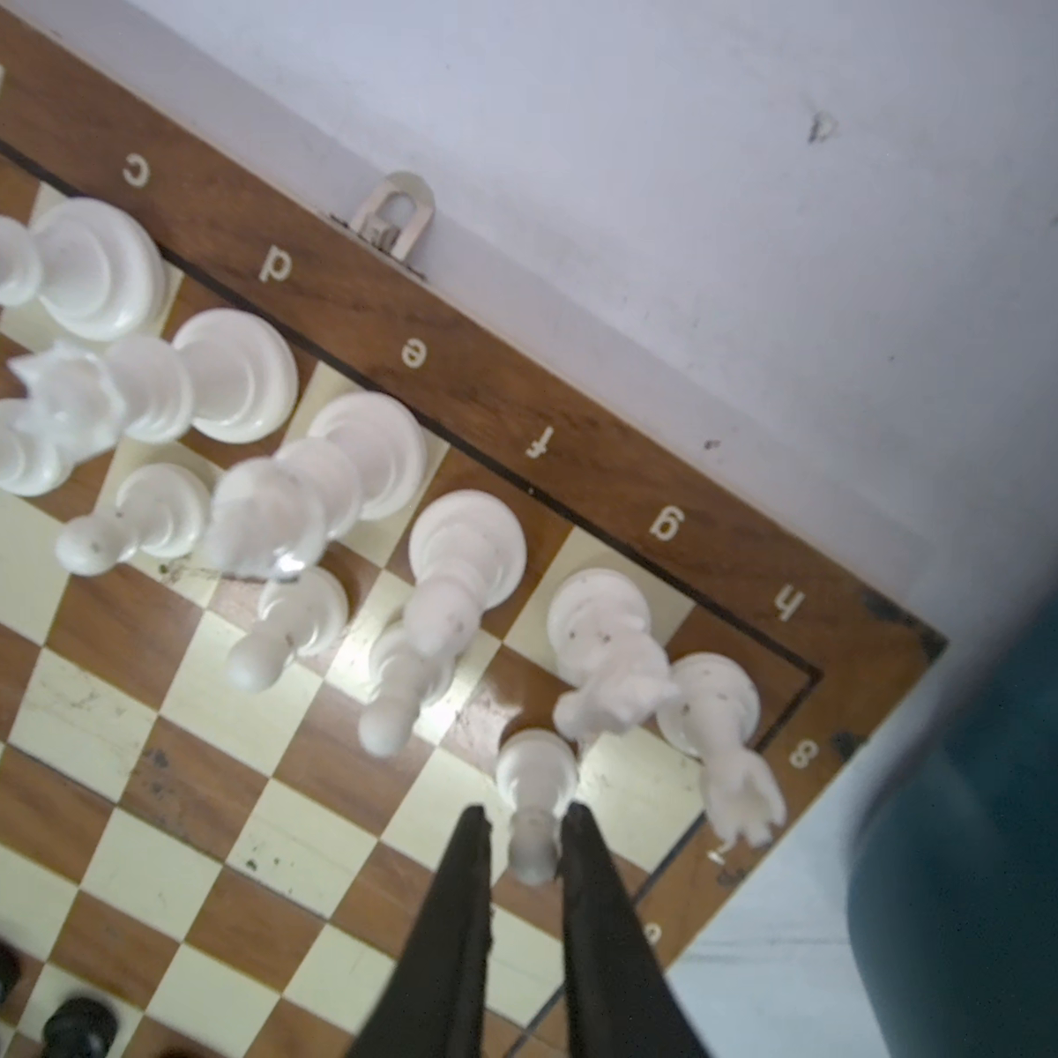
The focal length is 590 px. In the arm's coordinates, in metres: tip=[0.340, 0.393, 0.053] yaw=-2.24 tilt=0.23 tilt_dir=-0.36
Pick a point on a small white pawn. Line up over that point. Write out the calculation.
Small white pawn: at (536, 774)
Where the gripper would land: (514, 838)
Gap right in the picture ≈ 0.003 m
Gap up in the picture ≈ 0.004 m
Picture right, in the arm's axes = (cos(yaw), sin(yaw)) = (cos(-2.24), sin(-2.24)) = (-0.620, -0.784)
Picture up, in the arm's axes = (-sin(yaw), cos(yaw)) = (0.784, -0.620)
Move = gap right × picture right + gap up × picture up = 0.003 × (-0.620, -0.784) + 0.004 × (0.784, -0.620) = (0.001, -0.005) m
Target = tip + move = (0.340, 0.393) + (0.001, -0.005) = (0.341, 0.388) m
Length of the move = √(0.001² + (-0.005)²) = 0.005 m
Already lined up (within 0.02 m)? 0.005 < 0.02, so yes
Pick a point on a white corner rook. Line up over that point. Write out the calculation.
White corner rook: at (712, 702)
Where the gripper would land: (514, 838)
Gap right in the picture ≈ 0.033 m
Gap up in the picture ≈ 0.017 m
Picture right, in the arm's axes = (cos(yaw), sin(yaw)) = (cos(-2.24), sin(-2.24)) = (-0.620, -0.784)
Picture up, in the arm's axes = (-sin(yaw), cos(yaw)) = (0.784, -0.620)
Move = gap right × picture right + gap up × picture up = 0.033 × (-0.620, -0.784) + 0.017 × (0.784, -0.620) = (-0.007, -0.036) m
Target = tip + move = (0.340, 0.393) + (-0.007, -0.036) = (0.333, 0.357) m
Length of the move = √((-0.007)² + (-0.036)²) = 0.037 m
Already lined up (within 0.02 m)? 0.037 ≥ 0.02, so no
